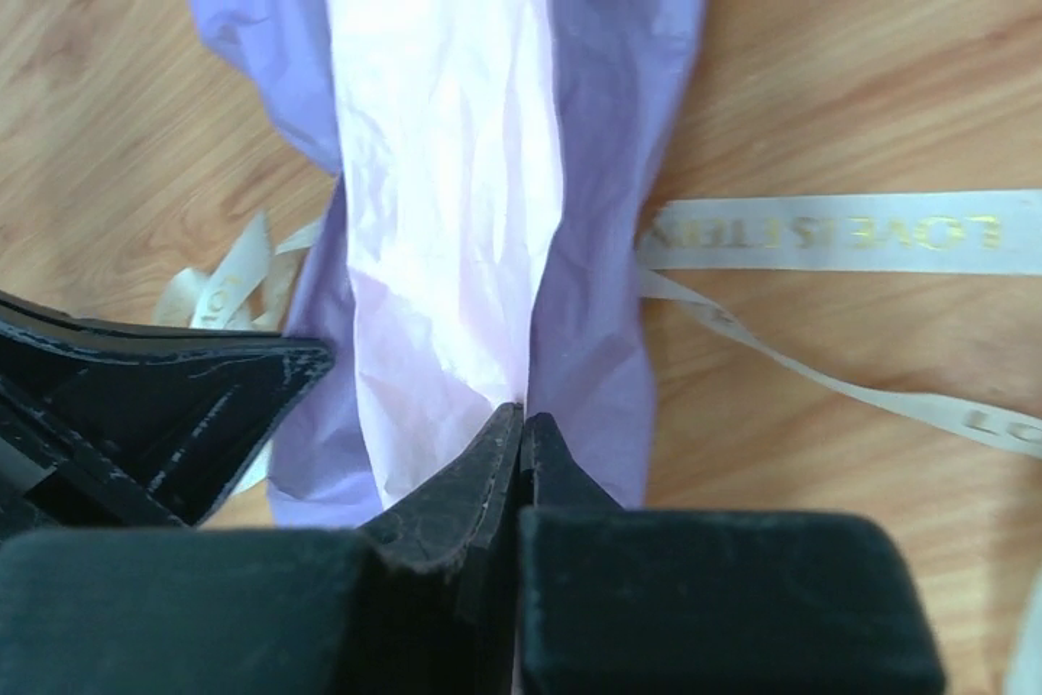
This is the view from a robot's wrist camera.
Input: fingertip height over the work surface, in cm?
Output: 9.4
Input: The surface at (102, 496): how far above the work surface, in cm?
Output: 13.1
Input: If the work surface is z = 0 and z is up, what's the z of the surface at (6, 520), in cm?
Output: 15.3
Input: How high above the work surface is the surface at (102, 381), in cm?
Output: 13.1
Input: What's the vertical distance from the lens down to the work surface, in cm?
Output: 22.3
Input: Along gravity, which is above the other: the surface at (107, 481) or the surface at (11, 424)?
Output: surface at (11, 424)
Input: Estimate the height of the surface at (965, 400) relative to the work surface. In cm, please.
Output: 0.0
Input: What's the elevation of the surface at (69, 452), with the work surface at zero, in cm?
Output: 14.0
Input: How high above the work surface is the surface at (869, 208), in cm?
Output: 0.0
